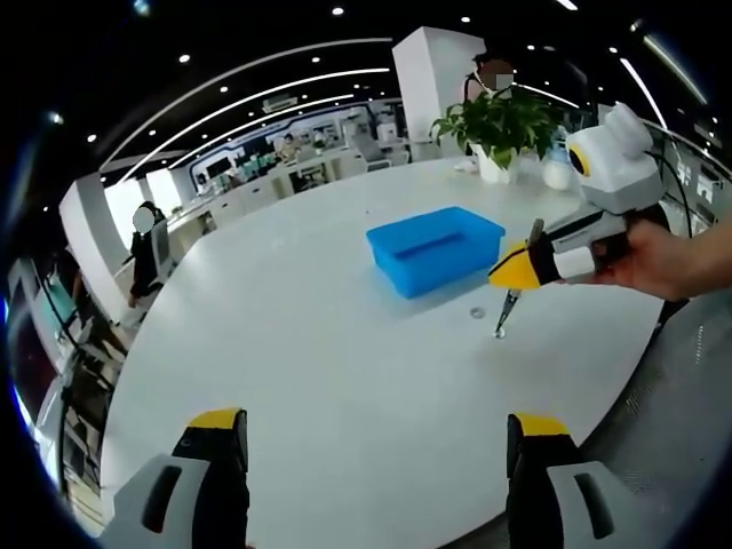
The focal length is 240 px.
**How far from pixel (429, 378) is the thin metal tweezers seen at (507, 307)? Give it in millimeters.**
102 mm.

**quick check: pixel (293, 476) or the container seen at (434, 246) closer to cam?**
Pixel (293, 476).

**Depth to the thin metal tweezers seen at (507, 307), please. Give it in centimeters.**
21.1 cm.

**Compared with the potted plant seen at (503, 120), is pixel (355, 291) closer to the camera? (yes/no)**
Yes.

